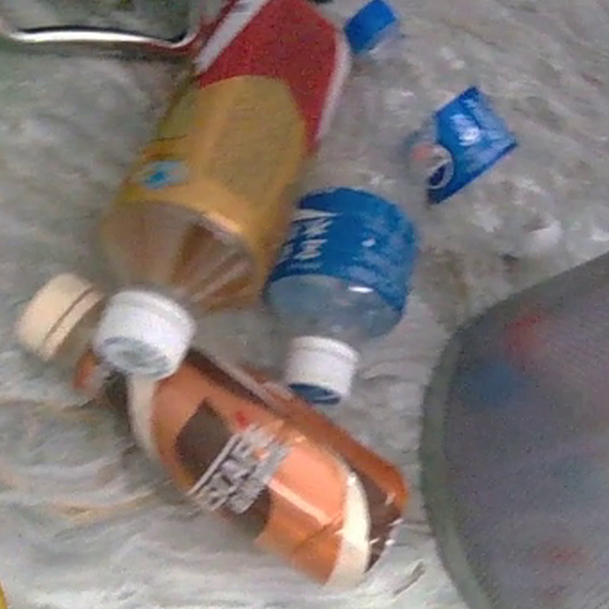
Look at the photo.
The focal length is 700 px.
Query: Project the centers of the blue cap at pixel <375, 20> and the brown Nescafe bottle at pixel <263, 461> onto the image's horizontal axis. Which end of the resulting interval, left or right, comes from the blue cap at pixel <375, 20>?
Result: right
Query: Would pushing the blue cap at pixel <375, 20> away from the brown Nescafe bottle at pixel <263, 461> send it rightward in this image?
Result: yes
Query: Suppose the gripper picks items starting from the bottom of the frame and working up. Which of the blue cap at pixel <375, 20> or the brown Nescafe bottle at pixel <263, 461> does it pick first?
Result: the brown Nescafe bottle
